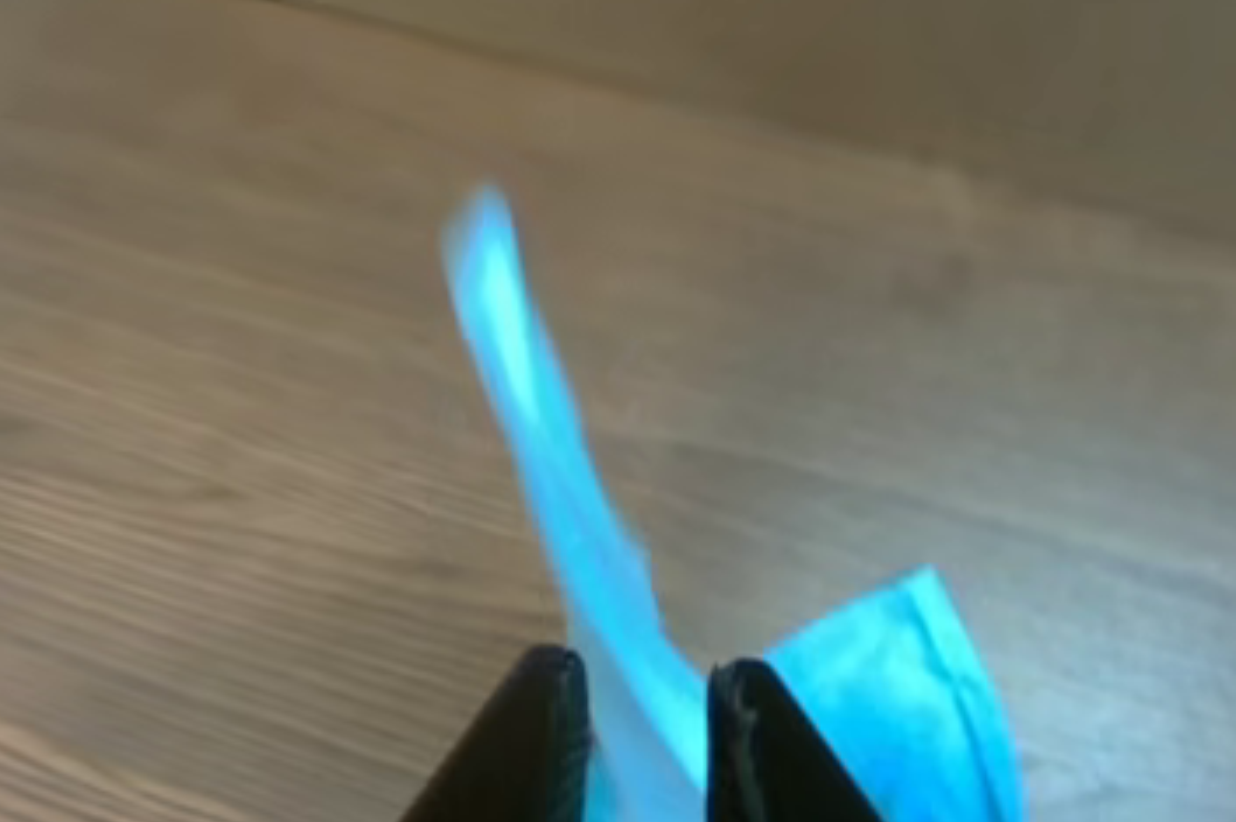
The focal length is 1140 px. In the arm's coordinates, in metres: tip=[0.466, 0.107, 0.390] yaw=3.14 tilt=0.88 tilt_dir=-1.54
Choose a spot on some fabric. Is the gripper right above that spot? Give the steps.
Fabric: at (880, 666)
Going straight down, the gripper lands at: (684, 792)
Error right in the picture ~ 0.082 m
Error up in the picture ~ 0.048 m
Picture right, in the arm's axes = (cos(yaw), sin(yaw)) = (cos(3.14), sin(3.14)) = (-1.000, 0.002)
Picture up, in the arm's axes = (-sin(yaw), cos(yaw)) = (-0.002, -1.000)
Move = error right * picture right + error up * picture up = 0.082 * (-1.000, 0.002) + 0.048 * (-0.002, -1.000) = (-0.082, -0.048) m
Target = tip + move = (0.466, 0.107) + (-0.082, -0.048) = (0.384, 0.059) m
Length of the move = sqrt((-0.082)**2 + (-0.048)**2) = 0.095 m
Lined up (within 0.02 m)? 0.095 >= 0.02, so no
